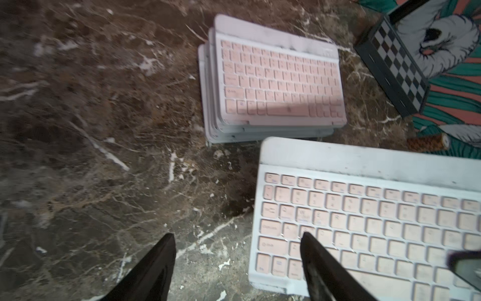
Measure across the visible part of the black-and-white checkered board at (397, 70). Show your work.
Actual size ≈ 25.6 cm
Opposite edges: (369, 29), (423, 107)
Size in pixels = √((423 − 369)² + (107 − 29)²) = 95 px
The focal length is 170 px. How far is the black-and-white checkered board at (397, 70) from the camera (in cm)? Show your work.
Distance from the camera = focal length × actual size ÷ size in pixels = 170 × 25.6 ÷ 95 = 45.8 cm
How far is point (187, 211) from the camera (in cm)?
24.3
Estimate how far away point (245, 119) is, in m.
0.246
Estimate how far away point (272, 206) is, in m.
0.167
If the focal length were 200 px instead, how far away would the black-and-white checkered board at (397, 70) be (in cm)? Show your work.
Distance from the camera = focal length × actual size ÷ size in pixels = 200 × 25.6 ÷ 95 = 53.9 cm
